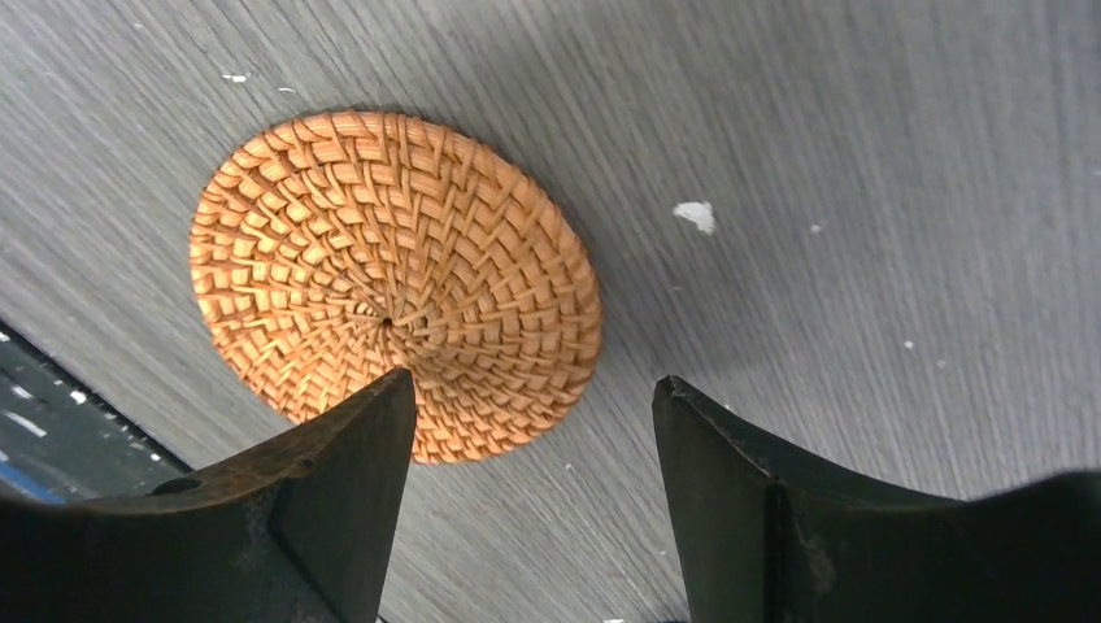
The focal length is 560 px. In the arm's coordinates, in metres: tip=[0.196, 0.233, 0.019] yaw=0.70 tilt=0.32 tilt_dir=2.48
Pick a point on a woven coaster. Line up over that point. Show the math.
Woven coaster: at (387, 256)
Where the gripper would land: (533, 377)
Error right in the picture ≈ -0.036 m
Error up in the picture ≈ 0.035 m
Picture right, in the arm's axes = (cos(yaw), sin(yaw)) = (cos(0.70), sin(0.70)) = (0.765, 0.644)
Picture up, in the arm's axes = (-sin(yaw), cos(yaw)) = (-0.644, 0.765)
Move = error right × picture right + error up × picture up = -0.036 × (0.765, 0.644) + 0.035 × (-0.644, 0.765) = (-0.050, 0.004) m
New position = tip + move = (0.196, 0.233) + (-0.050, 0.004) = (0.146, 0.237) m
Length of the move = √((-0.050)² + 0.004²) = 0.050 m
Lined up before moving (within 0.02 m)? 0.050 ≥ 0.02, so no
